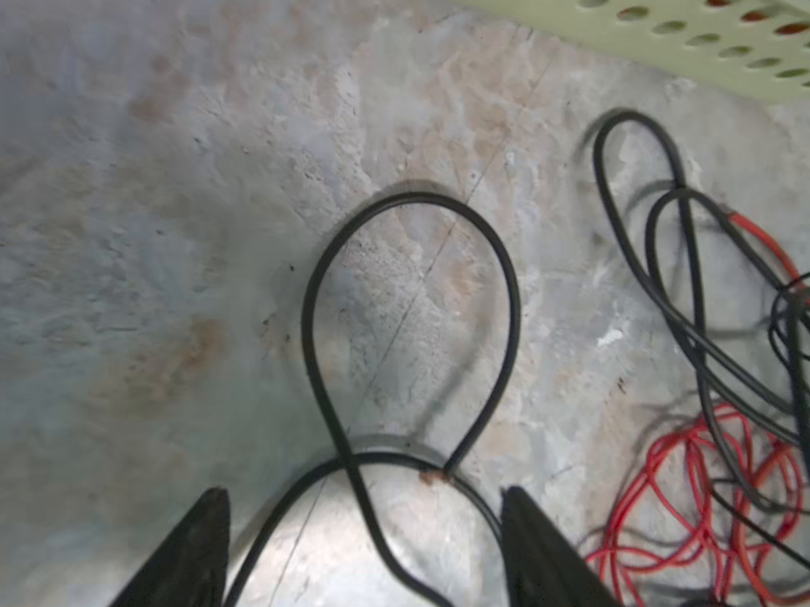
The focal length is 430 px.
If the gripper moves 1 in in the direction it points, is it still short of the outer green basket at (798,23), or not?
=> Yes
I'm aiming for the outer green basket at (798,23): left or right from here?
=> Right
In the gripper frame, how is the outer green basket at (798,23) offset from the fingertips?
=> Right: 5.1 in, up: 3.6 in, forward: 3.1 in
